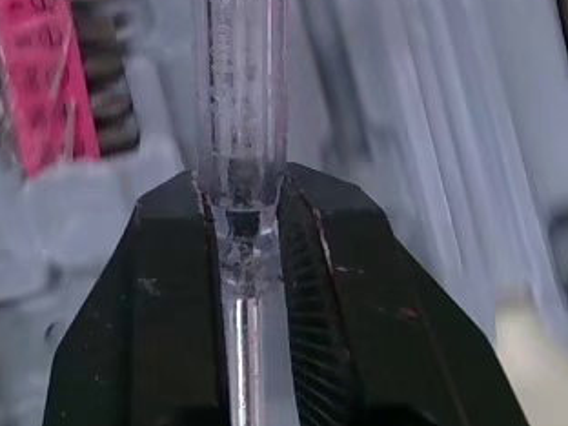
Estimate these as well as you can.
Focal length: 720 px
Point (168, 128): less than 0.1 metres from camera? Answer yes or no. no
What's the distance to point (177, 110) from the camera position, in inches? 5.8 inches
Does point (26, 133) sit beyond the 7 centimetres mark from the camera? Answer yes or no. yes
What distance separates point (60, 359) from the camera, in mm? 64 millimetres
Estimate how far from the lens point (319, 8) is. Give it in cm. 14.1 centimetres
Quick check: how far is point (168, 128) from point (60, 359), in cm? 8.8 centimetres
